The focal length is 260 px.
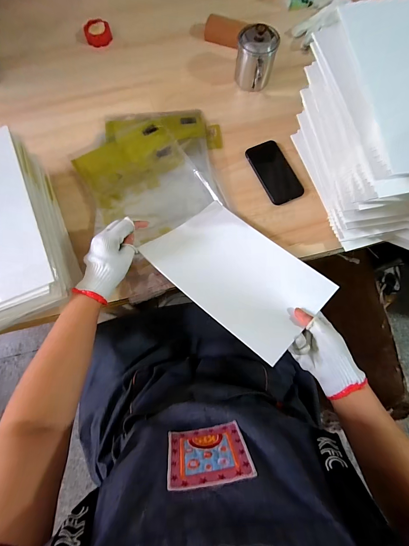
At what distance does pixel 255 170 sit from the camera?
58.8cm

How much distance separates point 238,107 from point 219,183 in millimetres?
231

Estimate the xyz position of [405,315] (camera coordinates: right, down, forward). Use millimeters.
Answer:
(1012, 211, 1333)

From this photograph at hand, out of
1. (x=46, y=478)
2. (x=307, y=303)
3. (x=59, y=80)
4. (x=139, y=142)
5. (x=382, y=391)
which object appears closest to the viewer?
(x=46, y=478)

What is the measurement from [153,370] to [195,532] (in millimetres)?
373

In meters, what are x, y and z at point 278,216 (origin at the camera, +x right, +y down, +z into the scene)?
(0.158, -0.120, 0.564)

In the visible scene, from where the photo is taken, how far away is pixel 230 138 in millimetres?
619

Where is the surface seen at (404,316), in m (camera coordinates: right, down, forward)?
(0.984, 0.214, 1.303)

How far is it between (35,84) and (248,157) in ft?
1.849

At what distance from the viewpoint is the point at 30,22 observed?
66.5cm

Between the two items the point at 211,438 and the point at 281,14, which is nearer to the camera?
the point at 211,438

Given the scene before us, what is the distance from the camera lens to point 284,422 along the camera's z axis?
315 millimetres

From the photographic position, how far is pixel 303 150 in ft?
1.872

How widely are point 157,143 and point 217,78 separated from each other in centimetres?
23.4

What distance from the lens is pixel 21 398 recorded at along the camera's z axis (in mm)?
313

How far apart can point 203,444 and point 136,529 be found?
3.94 inches

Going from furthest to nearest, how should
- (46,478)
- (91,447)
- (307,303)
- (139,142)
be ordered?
(139,142)
(91,447)
(307,303)
(46,478)

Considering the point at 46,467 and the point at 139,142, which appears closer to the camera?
the point at 46,467

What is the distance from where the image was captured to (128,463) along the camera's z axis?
263 millimetres

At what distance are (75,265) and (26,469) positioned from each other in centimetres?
32.3

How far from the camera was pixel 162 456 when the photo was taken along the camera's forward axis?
26.9 cm

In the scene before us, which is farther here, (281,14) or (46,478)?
(281,14)

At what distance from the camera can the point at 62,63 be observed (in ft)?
2.193
